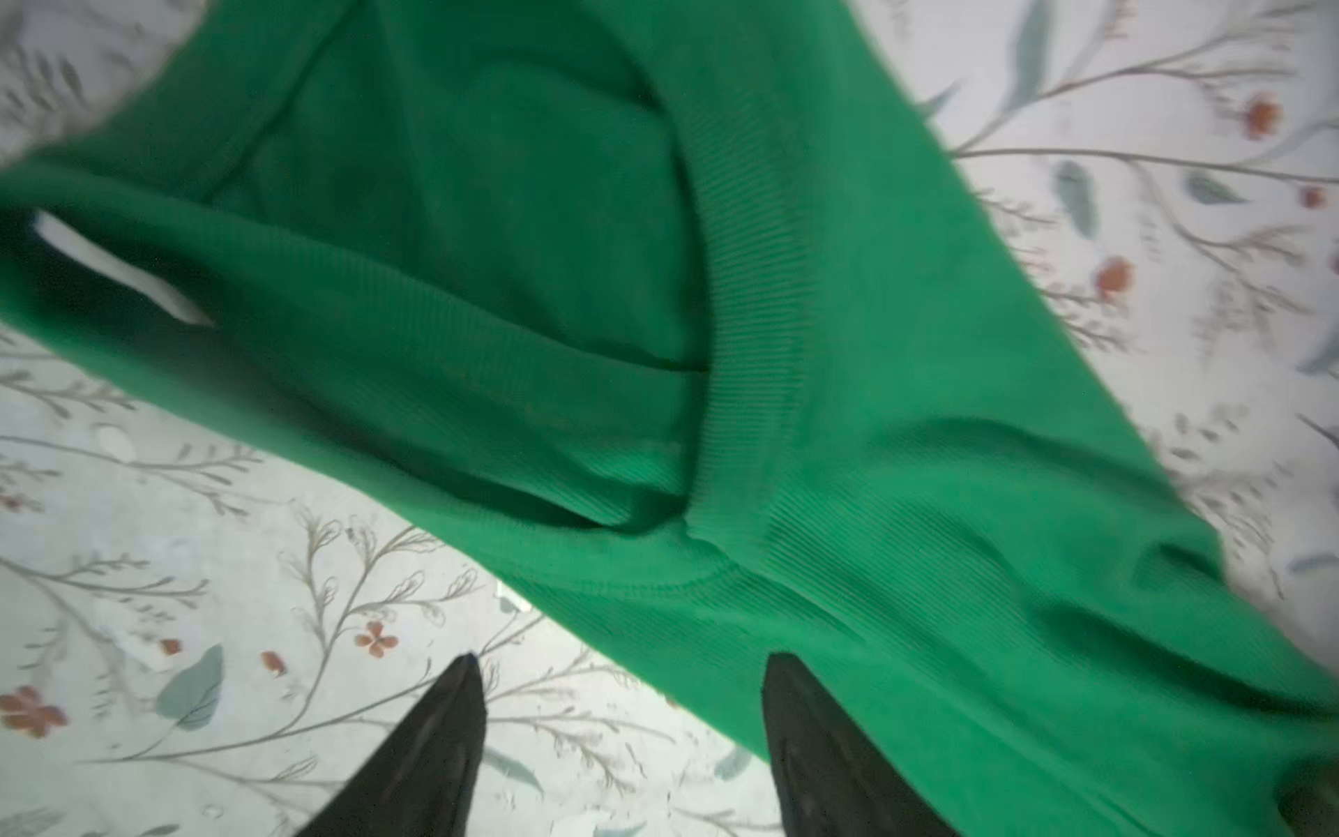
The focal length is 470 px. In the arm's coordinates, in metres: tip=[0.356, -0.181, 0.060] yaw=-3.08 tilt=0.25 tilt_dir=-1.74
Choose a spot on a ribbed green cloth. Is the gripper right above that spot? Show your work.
Ribbed green cloth: at (597, 268)
Where the gripper would land: (618, 563)
Gap right in the picture ≈ -0.005 m
Gap up in the picture ≈ 0.078 m
Picture right, in the arm's axes = (cos(yaw), sin(yaw)) = (cos(-3.08), sin(-3.08)) = (-0.998, -0.062)
Picture up, in the arm's axes = (-sin(yaw), cos(yaw)) = (0.062, -0.998)
Move = gap right · picture right + gap up · picture up = -0.005 · (-0.998, -0.062) + 0.078 · (0.062, -0.998) = (0.010, -0.078) m
New position = tip + move = (0.356, -0.181) + (0.010, -0.078) = (0.366, -0.259) m
Distance to move = √(0.010² + (-0.078)²) = 0.079 m
Lined up (within 0.02 m)? 0.079 ≥ 0.02, so no
